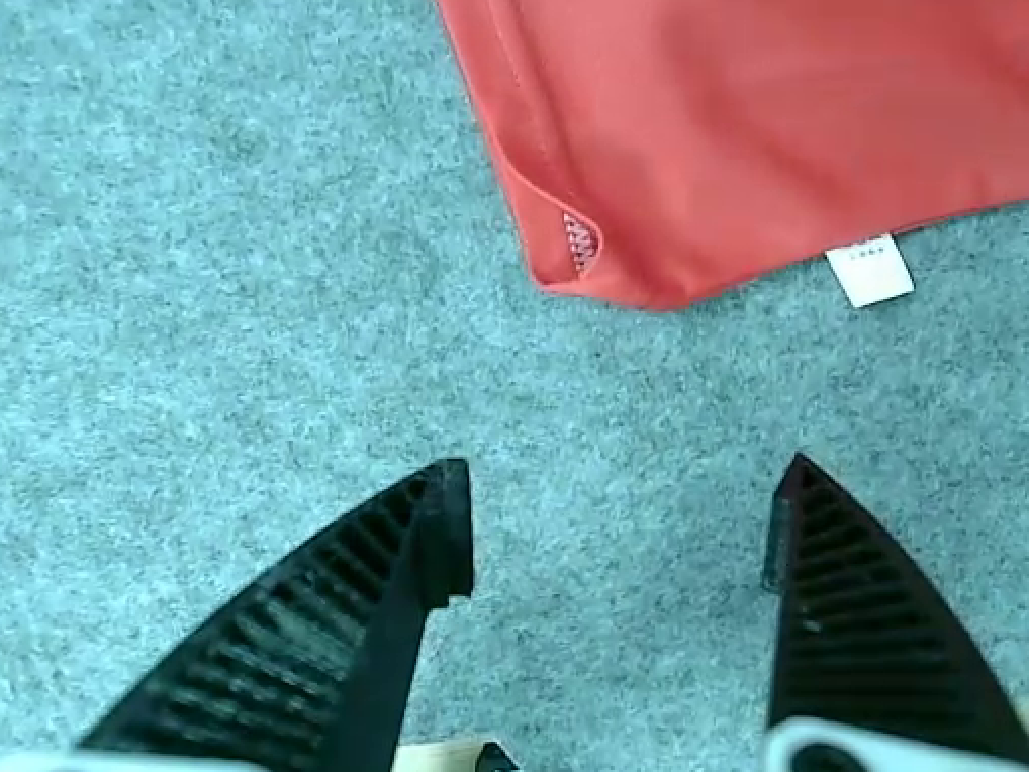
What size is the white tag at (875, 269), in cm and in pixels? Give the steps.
True span: about 1.6 cm
Edges: (838, 282), (905, 260)
Apparent span = sqrt((905 - 838)^2 + (282 - 260)^2) = 71 px
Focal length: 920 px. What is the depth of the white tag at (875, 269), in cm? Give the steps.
Depth = focal length * true span / apparent span = 920 * 1.6 / 71 = 20.7 cm
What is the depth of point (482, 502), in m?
0.238
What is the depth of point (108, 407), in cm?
23.0
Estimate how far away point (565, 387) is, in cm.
22.9
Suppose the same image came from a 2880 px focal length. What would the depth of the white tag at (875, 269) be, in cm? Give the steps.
Depth = focal length * true span / apparent span = 2880 * 1.6 / 71 = 64.9 cm
